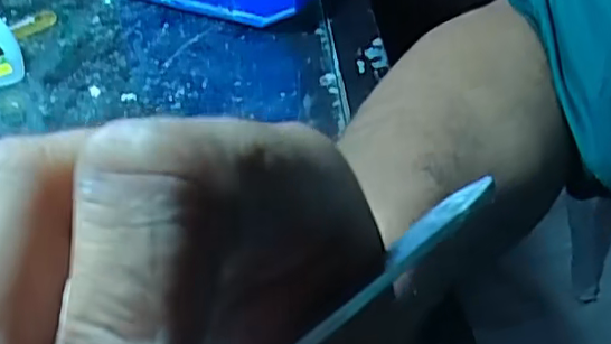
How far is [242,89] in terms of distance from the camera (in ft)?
1.341

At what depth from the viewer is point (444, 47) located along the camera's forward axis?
314mm

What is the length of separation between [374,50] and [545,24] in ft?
0.435

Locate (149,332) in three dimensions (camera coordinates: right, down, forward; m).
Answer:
(-0.018, 0.018, 0.077)

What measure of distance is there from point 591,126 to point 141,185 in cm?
26.2

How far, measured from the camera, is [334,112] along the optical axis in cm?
39.1

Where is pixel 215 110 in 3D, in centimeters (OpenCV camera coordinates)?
(-5.4, -3.7, 41.1)

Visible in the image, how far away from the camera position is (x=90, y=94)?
1.355 feet

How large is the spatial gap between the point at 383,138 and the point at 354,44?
20.9cm

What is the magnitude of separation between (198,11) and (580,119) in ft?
0.906

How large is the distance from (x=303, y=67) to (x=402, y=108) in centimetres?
16.5

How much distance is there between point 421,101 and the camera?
0.904 ft

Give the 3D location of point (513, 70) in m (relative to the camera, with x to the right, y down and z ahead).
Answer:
(0.088, -0.043, 0.306)

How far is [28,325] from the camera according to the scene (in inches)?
3.20

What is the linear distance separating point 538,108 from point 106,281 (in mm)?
255

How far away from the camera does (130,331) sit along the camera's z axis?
77 millimetres

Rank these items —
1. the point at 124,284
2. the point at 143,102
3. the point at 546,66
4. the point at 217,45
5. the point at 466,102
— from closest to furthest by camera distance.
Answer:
the point at 124,284 < the point at 466,102 < the point at 546,66 < the point at 143,102 < the point at 217,45

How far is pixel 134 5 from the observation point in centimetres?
50.6

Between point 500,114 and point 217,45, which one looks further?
point 217,45

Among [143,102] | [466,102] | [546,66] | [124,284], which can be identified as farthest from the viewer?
[143,102]

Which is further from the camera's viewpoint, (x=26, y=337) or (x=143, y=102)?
(x=143, y=102)

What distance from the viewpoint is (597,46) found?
29.4 centimetres

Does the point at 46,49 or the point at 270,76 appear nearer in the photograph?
the point at 270,76
